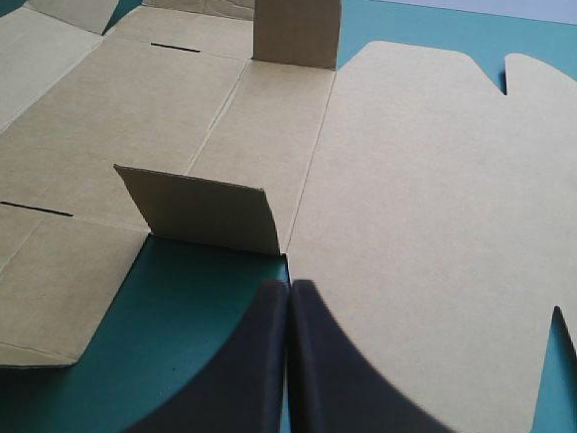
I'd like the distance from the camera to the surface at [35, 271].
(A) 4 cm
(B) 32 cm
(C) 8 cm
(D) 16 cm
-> (B)
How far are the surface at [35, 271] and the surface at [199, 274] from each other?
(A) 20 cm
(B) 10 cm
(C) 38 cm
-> (B)
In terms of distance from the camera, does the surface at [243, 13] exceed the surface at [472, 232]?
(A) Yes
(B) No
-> (A)
